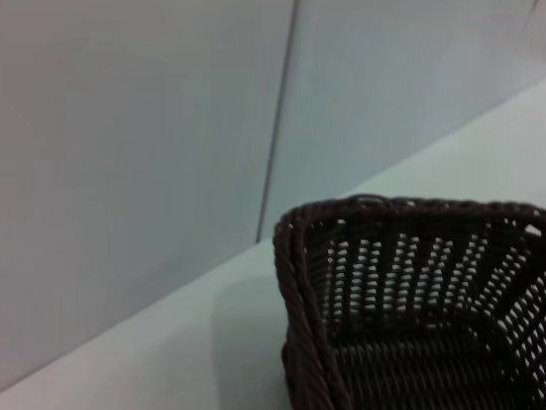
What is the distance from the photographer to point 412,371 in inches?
18.00

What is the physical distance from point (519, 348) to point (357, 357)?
124 millimetres

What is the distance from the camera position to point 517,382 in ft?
1.519

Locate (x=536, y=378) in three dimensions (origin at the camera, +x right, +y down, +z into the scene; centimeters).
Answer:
(19.2, 12.7, 45.1)

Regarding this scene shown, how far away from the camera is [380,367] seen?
455 millimetres

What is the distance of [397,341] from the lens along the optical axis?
47.7 cm

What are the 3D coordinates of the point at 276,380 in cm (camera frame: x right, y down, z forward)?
(0.3, 12.8, 44.1)

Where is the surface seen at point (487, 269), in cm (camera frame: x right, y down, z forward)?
(16.4, 5.0, 47.5)

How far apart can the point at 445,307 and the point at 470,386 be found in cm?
6.6

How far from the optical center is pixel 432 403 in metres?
0.437

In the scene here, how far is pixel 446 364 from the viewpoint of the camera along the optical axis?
467 millimetres

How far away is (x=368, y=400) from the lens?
43.1 centimetres

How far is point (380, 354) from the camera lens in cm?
46.4

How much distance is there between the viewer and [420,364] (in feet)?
1.520
